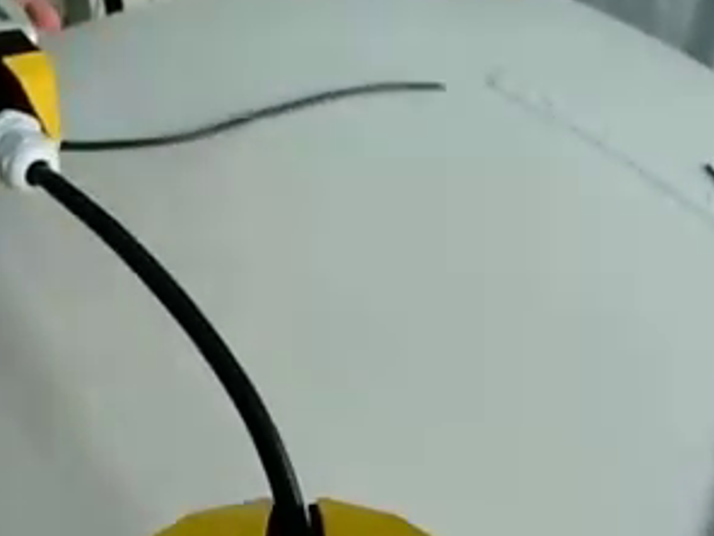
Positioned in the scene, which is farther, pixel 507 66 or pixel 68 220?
pixel 507 66

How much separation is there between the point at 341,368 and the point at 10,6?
0.235 metres

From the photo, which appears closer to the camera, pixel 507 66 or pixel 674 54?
pixel 507 66

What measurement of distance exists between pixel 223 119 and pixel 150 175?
0.296ft

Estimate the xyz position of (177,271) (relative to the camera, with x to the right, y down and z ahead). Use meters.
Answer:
(-0.102, 0.002, 0.279)

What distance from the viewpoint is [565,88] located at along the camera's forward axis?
534mm

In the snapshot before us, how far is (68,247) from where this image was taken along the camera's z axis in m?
0.281

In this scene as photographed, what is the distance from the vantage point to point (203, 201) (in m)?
0.324

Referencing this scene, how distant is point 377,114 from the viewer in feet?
1.400

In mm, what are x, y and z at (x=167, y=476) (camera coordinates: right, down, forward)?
(-79, 92, 197)

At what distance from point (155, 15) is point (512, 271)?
558 millimetres

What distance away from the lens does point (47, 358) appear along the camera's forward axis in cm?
22.5

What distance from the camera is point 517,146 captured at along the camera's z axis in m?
0.420

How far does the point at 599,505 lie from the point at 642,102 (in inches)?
20.77

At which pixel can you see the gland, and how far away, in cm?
[20,158], 11.7 cm

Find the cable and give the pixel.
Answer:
(194, 319)

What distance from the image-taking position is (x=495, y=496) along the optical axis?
210mm

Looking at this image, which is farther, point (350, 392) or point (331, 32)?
point (331, 32)

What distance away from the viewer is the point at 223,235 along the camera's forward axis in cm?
30.4
